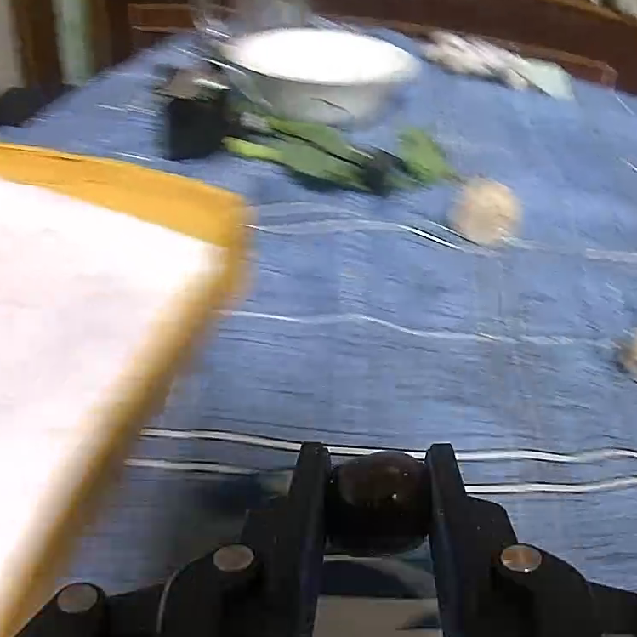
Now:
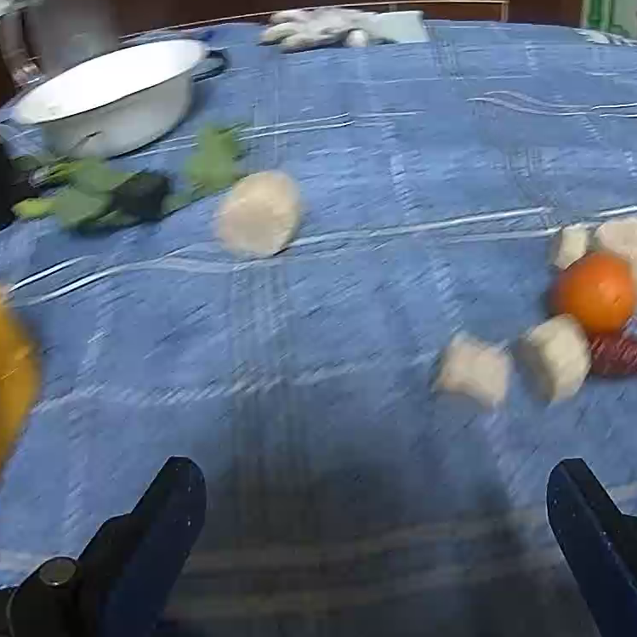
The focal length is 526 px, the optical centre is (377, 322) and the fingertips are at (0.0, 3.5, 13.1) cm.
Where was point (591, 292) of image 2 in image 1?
out of view
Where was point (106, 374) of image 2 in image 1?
[374, 306]
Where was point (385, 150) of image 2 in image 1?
[556, 185]
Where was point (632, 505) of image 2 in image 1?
out of view
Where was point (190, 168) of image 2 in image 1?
[415, 159]
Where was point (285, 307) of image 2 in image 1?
[509, 287]
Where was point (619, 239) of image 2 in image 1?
out of view
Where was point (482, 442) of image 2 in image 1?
out of view
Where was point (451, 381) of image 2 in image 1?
[632, 361]
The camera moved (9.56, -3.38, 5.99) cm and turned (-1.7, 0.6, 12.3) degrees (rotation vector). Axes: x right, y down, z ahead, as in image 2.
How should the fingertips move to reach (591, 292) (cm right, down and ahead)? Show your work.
Match in image 1: out of view, so can't triangulate
Depth by eye ≈ 17.6 cm
Right of the camera ≈ 7.6 cm
Down from the camera ≈ -1.1 cm
From the fingertips = (right, down, depth) - fingertips = (7.6, -1.1, 17.6) - (0.0, 3.5, 13.1) = (7.6, -4.6, 4.5) cm
Would closing now pinch that exact spot? no
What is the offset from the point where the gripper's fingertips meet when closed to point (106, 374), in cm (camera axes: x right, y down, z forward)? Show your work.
Match in image 1: (374, 306)
Lens distortion: too large to triangulate
Depth by eye ≈ 18.3 cm
Right of the camera ≈ -10.4 cm
Down from the camera ≈ 2.0 cm
From the fingertips = (right, down, depth) - fingertips = (-10.4, 2.0, 18.3) - (0.0, 3.5, 13.1) = (-10.4, -1.5, 5.2) cm
Would closing now pinch that exact spot? no
